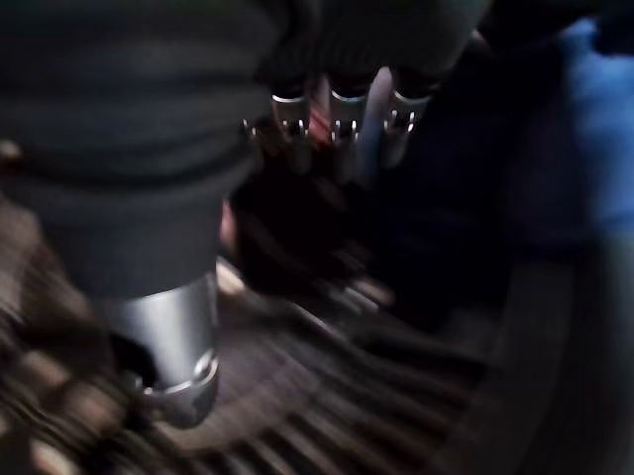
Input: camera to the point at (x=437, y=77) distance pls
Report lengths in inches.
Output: 3.6
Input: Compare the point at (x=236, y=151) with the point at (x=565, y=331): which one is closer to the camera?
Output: point at (x=236, y=151)
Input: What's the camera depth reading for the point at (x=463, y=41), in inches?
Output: 2.6
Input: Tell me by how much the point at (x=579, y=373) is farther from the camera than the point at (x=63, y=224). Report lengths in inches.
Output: 2.5
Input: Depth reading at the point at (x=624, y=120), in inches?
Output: 5.2
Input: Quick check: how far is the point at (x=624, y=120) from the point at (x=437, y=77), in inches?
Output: 4.2
